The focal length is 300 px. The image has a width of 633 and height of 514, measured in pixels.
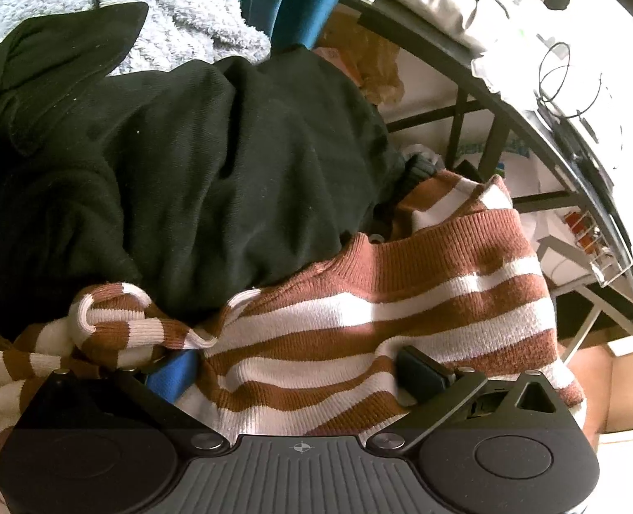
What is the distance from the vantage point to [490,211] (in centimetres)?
15.0

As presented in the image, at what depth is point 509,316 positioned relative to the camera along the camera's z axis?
0.377ft

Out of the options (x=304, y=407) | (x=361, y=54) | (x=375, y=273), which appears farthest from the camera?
(x=361, y=54)

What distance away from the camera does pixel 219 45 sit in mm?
143

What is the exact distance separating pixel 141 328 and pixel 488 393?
0.11 meters

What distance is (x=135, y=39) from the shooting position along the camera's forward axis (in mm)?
100

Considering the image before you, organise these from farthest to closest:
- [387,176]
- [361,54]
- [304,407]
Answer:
[361,54] > [387,176] > [304,407]

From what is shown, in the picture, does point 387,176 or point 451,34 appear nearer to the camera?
point 387,176

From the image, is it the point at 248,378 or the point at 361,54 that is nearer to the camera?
the point at 248,378

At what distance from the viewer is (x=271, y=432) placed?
0.09m

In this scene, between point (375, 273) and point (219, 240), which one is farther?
point (375, 273)

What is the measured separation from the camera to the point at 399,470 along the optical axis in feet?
0.15

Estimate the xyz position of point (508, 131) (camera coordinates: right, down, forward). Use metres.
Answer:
(0.317, -0.211, 0.412)

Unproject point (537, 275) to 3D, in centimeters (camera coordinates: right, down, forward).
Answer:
(11.0, 0.7, 12.6)

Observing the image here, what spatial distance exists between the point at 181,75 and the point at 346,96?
112 mm

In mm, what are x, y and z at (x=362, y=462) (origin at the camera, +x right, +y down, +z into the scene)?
(9, 38, 49)

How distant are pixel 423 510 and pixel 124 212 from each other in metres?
0.13

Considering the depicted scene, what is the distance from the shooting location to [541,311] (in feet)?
0.37

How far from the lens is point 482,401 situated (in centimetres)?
7.3

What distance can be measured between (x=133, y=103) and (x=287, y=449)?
134 millimetres

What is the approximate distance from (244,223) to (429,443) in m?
0.09

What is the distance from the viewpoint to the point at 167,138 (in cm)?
10.7

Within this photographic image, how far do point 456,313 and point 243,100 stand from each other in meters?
0.13
